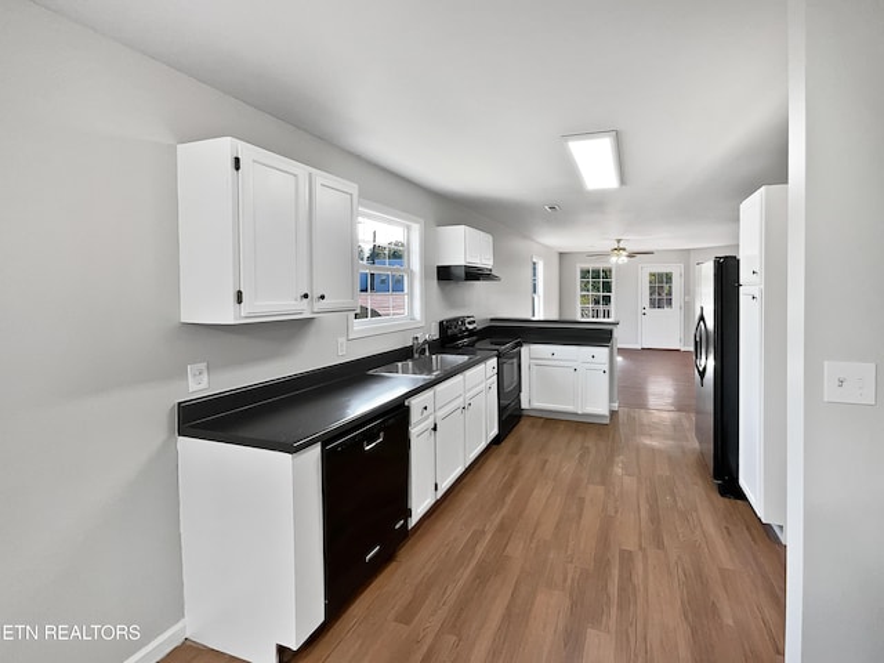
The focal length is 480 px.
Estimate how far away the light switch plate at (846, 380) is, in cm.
139.4
